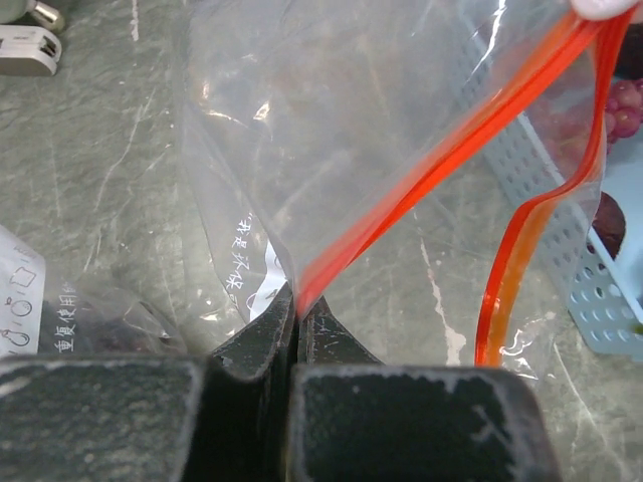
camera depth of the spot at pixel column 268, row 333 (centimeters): 9.7
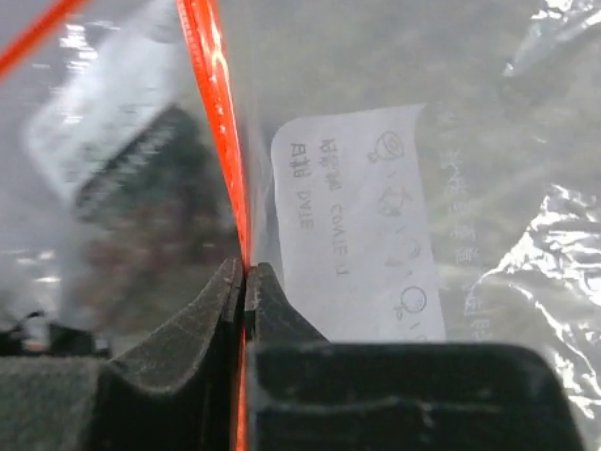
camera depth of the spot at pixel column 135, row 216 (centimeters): 31.2
